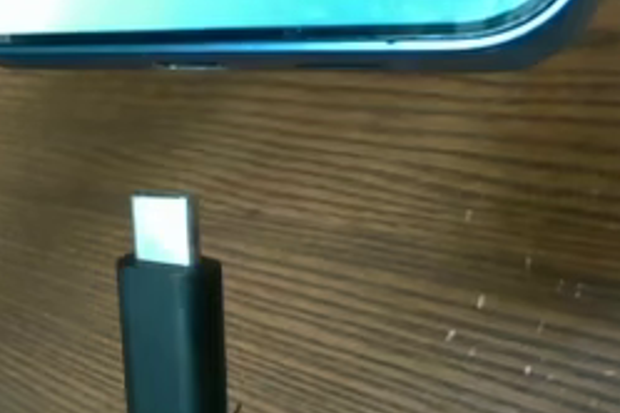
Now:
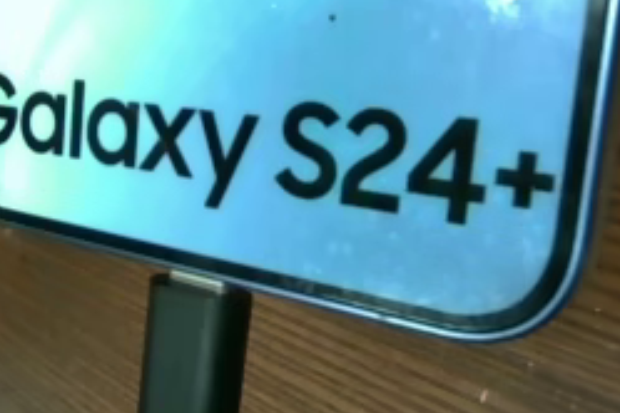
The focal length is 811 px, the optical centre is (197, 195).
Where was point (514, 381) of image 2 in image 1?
[512, 281]
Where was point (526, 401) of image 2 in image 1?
[526, 298]
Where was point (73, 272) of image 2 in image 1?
[43, 256]
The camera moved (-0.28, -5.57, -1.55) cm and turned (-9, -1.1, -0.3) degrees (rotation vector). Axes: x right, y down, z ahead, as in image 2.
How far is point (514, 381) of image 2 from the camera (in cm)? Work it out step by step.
In image 1: (512, 281)
Lens distortion: small
Corrected for the turn = (512, 281) rotated by (9, 1.1, 0.3) degrees = (529, 155)
Parallax in y = 155 - 381 = -226 px
Pixels from centre = 155 - 195 = -40 px
Depth = (focal length * move down - pixels from centre * move ahead) / parallax = (811 * (-5.57) - (-40) * (-1.55)) / (-226) = (-4517.27 - 62) / (-226) = -4579.27 / (-226) = 20.3 cm
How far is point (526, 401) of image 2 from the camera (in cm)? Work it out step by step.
In image 1: (526, 298)
Lens distortion: small
Corrected for the turn = (526, 298) rotated by (9, 1.1, 0.3) degrees = (541, 172)
Parallax in y = 172 - 401 = -229 px
Pixels from centre = 172 - 195 = -23 px
Depth = (focal length * move down - pixels from centre * move ahead) / parallax = (811 * (-5.57) - (-23) * (-1.55)) / (-229) = (-4517.27 - 35.65) / (-229) = -4552.92 / (-229) = 19.9 cm
